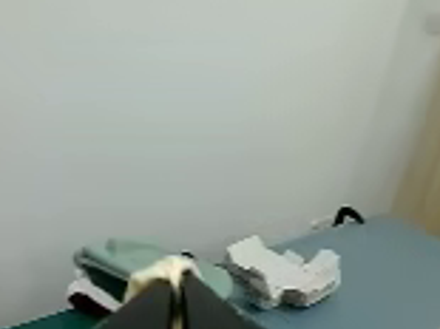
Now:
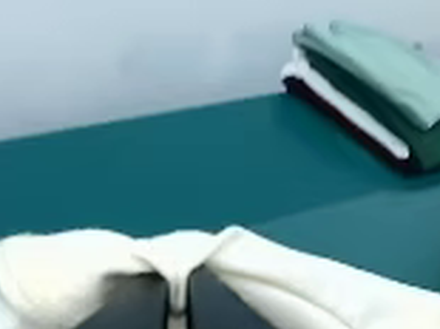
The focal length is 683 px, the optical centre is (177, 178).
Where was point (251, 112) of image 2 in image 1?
out of view
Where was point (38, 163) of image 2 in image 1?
out of view
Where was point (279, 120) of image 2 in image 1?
out of view
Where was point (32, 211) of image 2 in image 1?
out of view
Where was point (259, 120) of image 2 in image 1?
out of view
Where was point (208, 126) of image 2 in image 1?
out of view
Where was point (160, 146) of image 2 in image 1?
out of view
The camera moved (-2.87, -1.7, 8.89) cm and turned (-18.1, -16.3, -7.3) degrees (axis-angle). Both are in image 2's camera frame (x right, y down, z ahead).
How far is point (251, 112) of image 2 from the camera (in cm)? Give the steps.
In image 1: out of view, so can't triangulate
Estimated depth: about 136.8 cm
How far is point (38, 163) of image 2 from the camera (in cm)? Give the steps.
In image 1: out of view, so can't triangulate
Estimated depth: about 115.5 cm
